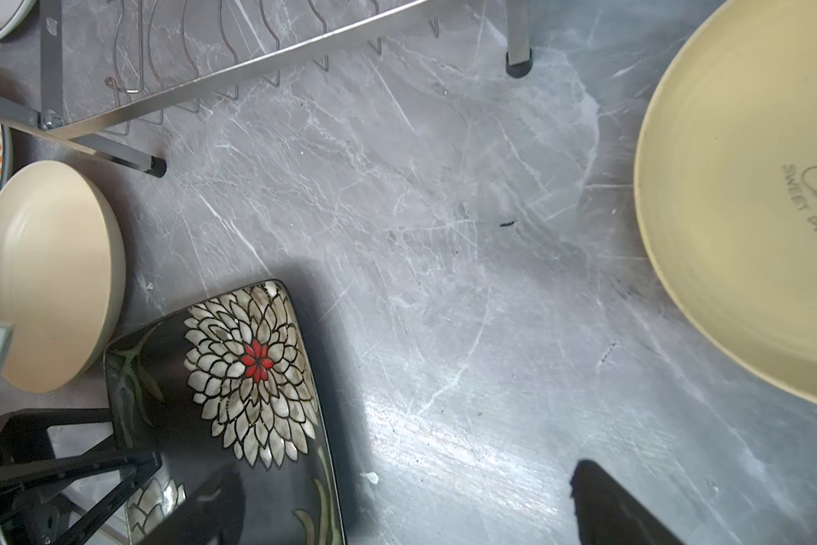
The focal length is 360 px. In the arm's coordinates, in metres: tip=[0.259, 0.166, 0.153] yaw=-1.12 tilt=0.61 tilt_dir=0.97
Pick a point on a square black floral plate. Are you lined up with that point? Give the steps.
Square black floral plate: pixel (213, 394)
Spot straight below the gripper: (477, 372)
Offset right in the image: about -0.200 m
Offset up in the image: about -0.027 m
Image right, in the arm's axes = (cos(yaw), sin(yaw)) = (cos(-1.12), sin(-1.12)) = (0.436, -0.900)
Image up, in the arm's axes = (-sin(yaw), cos(yaw)) = (0.900, 0.436)
Move = offset right * image right + offset up * image up = -0.200 * (0.436, -0.900) + (-0.027) * (0.900, 0.436) = (-0.112, 0.168) m
Goal = tip + move = (0.259, 0.166) + (-0.112, 0.168) = (0.147, 0.334) m
Length of the move = sqrt((-0.112)^2 + 0.168^2) = 0.202 m
Lined up (within 0.02 m)? 0.202 >= 0.02, so no
